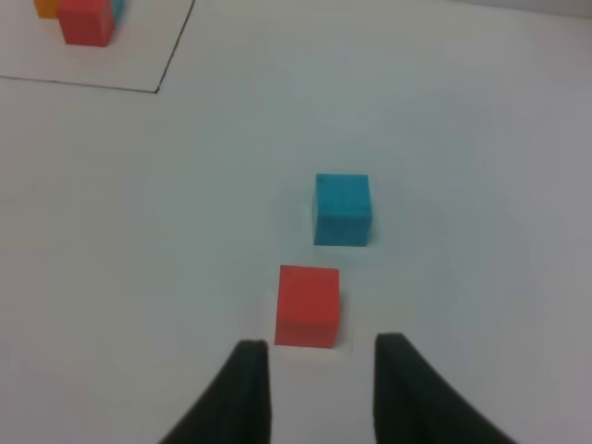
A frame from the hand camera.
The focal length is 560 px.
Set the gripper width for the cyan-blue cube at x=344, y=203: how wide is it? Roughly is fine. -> 4 cm
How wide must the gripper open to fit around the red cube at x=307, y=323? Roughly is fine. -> 4 cm
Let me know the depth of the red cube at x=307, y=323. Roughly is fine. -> 36 cm
